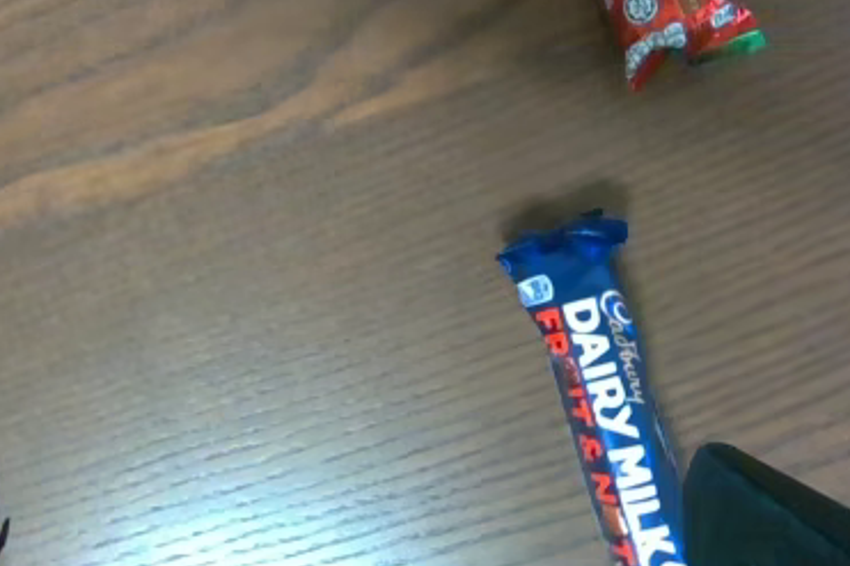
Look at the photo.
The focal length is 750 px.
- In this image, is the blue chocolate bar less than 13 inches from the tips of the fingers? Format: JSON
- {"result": true}
